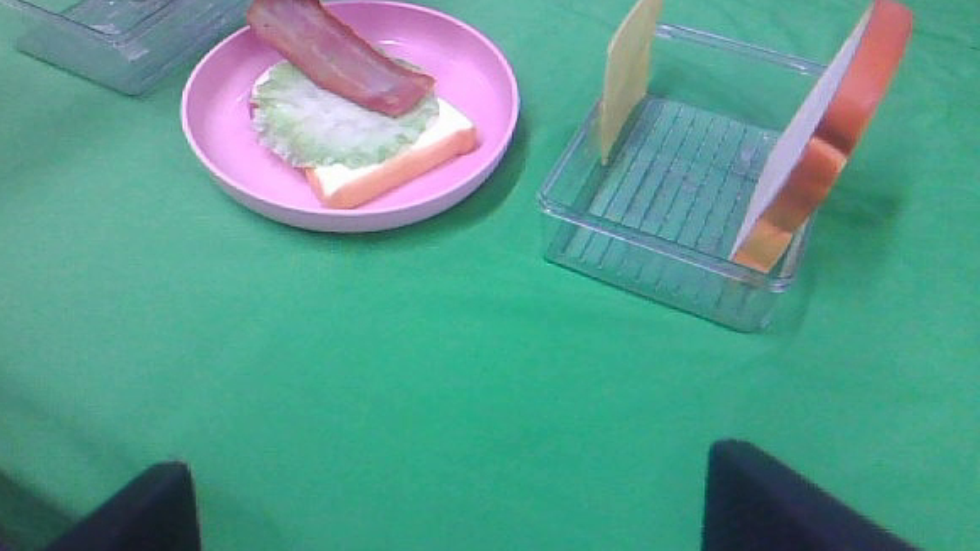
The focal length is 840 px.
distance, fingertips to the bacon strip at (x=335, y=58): 44.0 centimeters
